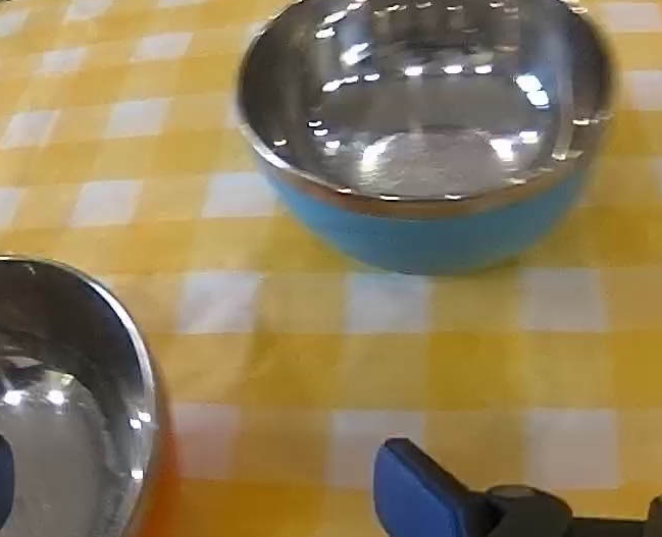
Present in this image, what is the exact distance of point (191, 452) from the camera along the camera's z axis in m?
0.237

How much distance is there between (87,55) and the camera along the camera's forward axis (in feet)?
1.265

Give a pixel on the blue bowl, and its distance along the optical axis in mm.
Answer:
[423,113], 264 mm

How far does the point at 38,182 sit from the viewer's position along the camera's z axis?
0.328m

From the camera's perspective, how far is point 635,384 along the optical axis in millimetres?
228

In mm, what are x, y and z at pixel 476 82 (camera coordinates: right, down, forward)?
(53, -65, 263)

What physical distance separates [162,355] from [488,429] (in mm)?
114

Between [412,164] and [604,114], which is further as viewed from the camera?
[412,164]

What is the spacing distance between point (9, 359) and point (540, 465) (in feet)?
0.511

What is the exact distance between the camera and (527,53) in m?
0.255

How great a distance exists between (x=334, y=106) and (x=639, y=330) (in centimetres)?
13.0

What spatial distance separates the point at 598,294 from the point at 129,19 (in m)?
0.293

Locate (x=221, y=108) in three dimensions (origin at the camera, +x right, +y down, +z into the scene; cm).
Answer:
(-4.8, -7.3, 33.8)

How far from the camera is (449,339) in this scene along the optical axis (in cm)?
25.0

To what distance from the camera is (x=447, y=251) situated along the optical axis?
22.0 cm

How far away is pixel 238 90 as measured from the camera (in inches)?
9.34

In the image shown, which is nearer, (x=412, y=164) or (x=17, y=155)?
(x=412, y=164)

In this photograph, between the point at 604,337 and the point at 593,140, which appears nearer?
the point at 593,140
